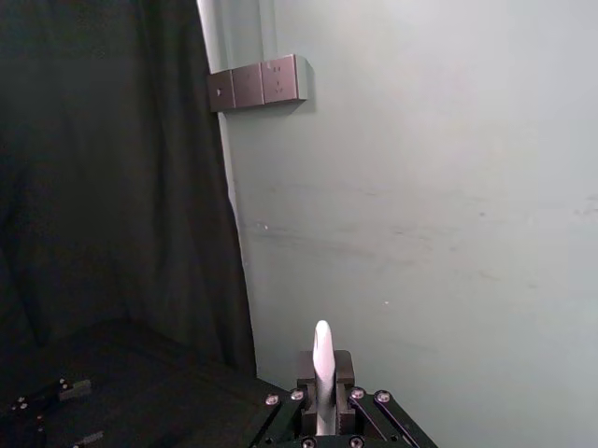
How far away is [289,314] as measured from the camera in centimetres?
97.1

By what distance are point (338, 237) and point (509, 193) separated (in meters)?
0.35

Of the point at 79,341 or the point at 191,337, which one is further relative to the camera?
the point at 191,337

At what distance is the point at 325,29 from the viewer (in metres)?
0.71

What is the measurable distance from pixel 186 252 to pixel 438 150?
653 mm

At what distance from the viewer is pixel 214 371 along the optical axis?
65.4 cm

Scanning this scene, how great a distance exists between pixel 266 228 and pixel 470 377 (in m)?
0.56

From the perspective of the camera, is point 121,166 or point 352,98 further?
point 121,166

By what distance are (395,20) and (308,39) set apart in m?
0.18

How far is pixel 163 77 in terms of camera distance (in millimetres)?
842

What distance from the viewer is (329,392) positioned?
147 mm

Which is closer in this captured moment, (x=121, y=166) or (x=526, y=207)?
(x=526, y=207)

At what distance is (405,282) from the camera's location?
2.478 feet

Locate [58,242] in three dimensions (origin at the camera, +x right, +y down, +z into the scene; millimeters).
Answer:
(-518, 38, 787)

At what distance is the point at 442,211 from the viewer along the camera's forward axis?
2.223 feet

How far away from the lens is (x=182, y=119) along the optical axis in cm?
88.0

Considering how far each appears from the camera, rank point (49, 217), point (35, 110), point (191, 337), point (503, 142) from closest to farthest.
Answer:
point (503, 142)
point (35, 110)
point (49, 217)
point (191, 337)

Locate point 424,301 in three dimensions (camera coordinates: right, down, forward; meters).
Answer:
(0.256, 0.155, 0.742)

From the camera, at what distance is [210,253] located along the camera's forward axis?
968 millimetres

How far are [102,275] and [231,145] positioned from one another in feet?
1.45

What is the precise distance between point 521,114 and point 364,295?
1.512 ft

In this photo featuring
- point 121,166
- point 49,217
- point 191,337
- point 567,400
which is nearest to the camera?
point 567,400

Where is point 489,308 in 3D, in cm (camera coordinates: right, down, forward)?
(35.1, 15.5, 67.3)
